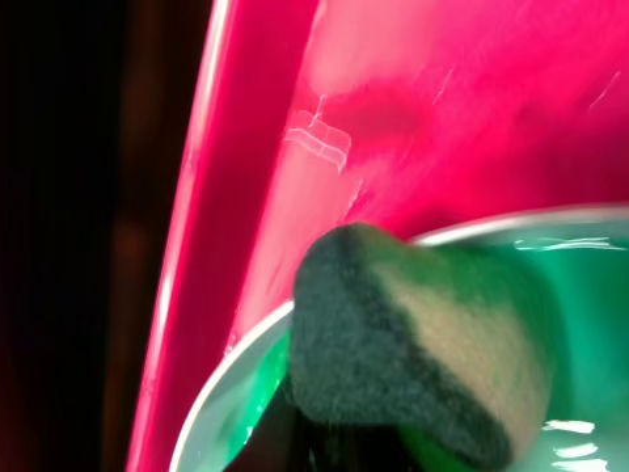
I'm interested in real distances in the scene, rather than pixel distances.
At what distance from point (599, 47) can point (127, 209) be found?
0.106m

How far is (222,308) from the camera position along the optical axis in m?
0.105

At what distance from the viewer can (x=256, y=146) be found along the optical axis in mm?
90

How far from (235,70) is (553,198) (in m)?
0.066

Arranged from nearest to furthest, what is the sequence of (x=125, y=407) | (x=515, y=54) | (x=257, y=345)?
(x=515, y=54) < (x=257, y=345) < (x=125, y=407)

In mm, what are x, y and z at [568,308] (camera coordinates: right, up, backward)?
(51, -15, -83)

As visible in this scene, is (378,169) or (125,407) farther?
(125,407)

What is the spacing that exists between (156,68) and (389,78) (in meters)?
0.051

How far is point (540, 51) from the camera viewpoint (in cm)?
7.5

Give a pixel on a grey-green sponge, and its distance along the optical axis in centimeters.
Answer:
(416,345), 7.5 centimeters

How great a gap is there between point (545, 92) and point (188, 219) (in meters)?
0.074

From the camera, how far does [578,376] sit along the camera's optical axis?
0.282ft

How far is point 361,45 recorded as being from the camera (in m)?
0.082

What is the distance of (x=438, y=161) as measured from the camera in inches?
3.35

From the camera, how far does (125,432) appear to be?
13.0 centimetres

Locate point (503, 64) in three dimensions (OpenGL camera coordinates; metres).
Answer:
(0.035, 0.032, -0.077)

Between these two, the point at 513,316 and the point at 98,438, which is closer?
the point at 513,316

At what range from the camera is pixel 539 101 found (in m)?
0.078
